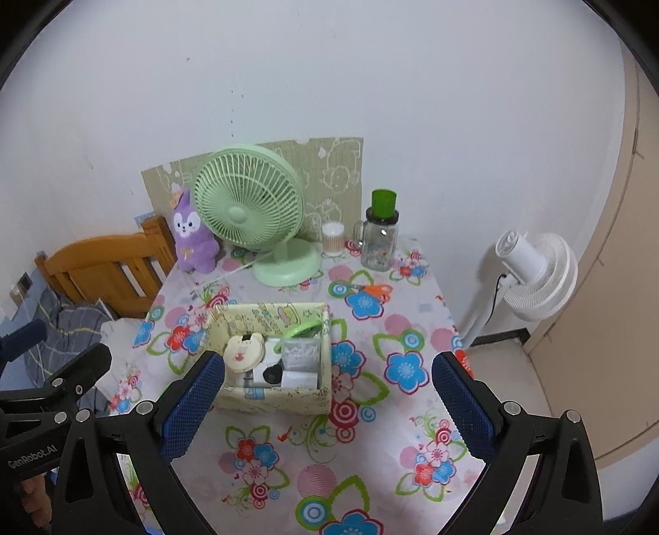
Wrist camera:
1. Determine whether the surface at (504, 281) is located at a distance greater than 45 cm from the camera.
Yep.
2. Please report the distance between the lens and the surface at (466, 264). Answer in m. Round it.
Approximately 0.78 m.
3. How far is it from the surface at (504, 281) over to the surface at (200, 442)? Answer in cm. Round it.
Close to 84 cm.
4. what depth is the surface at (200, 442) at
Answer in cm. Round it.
The surface at (200, 442) sits about 31 cm away.
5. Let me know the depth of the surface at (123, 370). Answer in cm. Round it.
About 40 cm.
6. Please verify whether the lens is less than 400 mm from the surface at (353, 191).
Nope.
